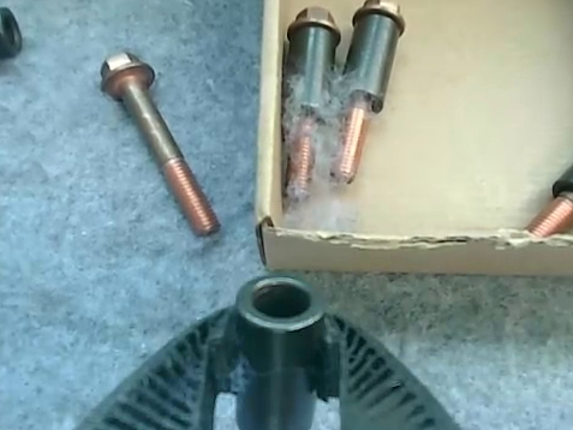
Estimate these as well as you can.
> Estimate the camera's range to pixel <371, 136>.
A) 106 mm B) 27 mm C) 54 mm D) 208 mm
D) 208 mm
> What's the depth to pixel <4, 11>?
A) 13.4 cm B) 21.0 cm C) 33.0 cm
B) 21.0 cm
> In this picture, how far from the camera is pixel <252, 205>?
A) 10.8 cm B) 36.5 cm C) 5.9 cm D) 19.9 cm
D) 19.9 cm
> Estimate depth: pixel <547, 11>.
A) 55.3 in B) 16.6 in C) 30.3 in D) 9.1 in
D) 9.1 in
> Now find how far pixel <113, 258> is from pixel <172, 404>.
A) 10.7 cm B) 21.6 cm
A) 10.7 cm
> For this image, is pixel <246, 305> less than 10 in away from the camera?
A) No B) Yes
B) Yes
